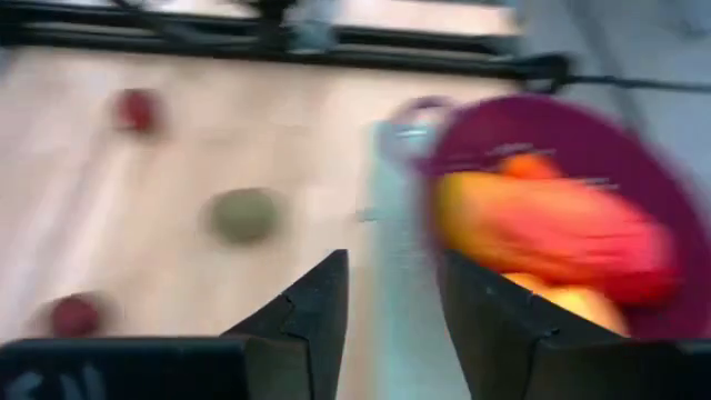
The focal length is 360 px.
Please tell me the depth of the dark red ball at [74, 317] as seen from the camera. 30.1 cm
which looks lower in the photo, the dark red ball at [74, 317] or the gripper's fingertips the dark red ball at [74, 317]
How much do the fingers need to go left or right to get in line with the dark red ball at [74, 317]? 25.2 cm to the left
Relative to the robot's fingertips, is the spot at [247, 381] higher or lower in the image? lower
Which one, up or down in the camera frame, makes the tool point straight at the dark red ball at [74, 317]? down
